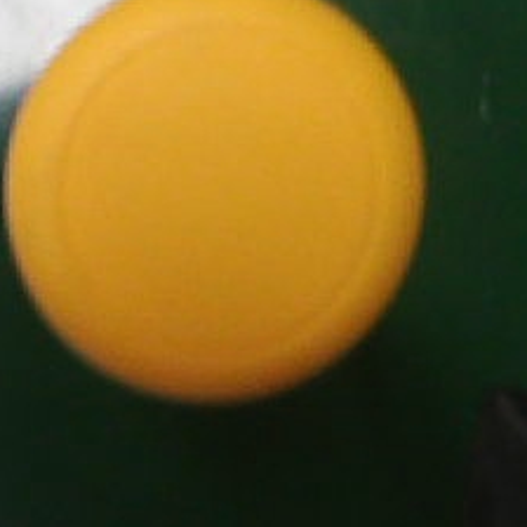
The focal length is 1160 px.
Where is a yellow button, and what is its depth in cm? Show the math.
Location: (217, 163)
Edge pixels: (66, 338), (368, 37)
Apparent size = √((368 − 66)² + (338 − 37)²) = 426 px
True size ≈ 3.9 cm
Distance from the camera = focal length × true size ÷ apparent size = 1160 × 3.9 ÷ 426 = 10.6 cm
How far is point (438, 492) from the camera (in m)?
0.183
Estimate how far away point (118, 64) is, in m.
0.103
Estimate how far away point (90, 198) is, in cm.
10.3
